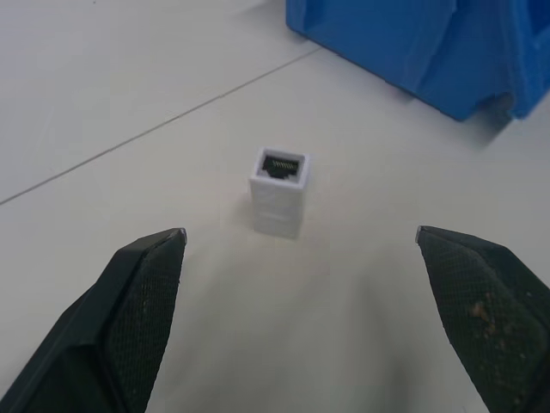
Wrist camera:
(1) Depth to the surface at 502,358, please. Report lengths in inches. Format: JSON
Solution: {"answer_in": 2.5}
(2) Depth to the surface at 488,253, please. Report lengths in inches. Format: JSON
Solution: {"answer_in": 2.9}
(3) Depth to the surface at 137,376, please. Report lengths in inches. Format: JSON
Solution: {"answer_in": 2.6}
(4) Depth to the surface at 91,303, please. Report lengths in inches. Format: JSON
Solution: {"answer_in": 2.4}
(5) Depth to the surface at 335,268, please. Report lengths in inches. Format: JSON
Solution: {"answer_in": 5.3}
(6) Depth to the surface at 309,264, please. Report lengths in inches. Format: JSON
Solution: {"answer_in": 5.3}
